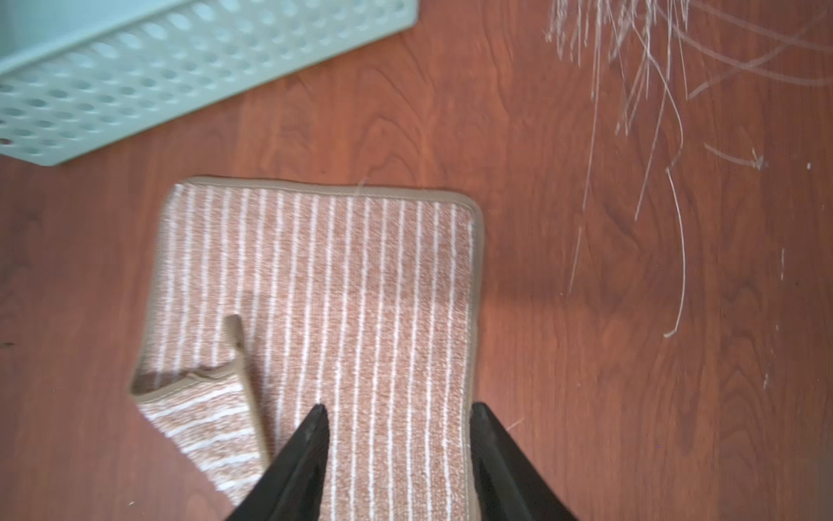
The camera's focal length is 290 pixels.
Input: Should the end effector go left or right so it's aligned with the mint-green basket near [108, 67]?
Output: Left.
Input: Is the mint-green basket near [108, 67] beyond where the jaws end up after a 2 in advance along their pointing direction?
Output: Yes.
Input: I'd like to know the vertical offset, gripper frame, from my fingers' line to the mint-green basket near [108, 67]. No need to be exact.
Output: Up 4 in.
